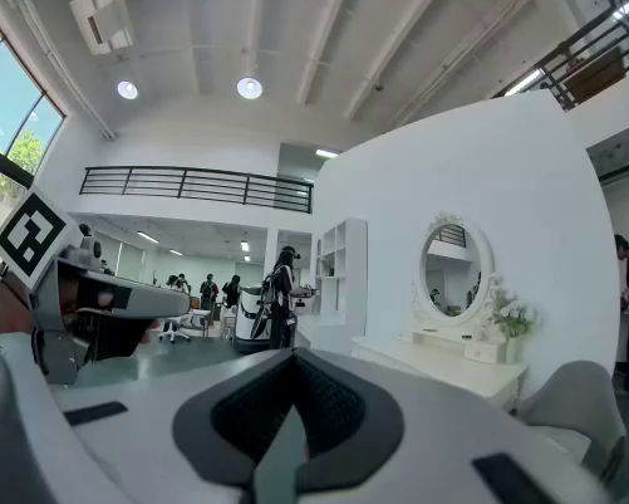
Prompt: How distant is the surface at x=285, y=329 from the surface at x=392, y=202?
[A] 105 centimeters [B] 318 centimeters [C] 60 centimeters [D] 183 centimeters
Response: D

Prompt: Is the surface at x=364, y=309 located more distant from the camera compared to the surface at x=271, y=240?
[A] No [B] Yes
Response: A

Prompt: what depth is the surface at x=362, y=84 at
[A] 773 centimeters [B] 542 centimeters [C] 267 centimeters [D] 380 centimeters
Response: D

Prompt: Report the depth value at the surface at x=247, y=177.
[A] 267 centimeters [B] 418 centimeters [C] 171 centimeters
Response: B

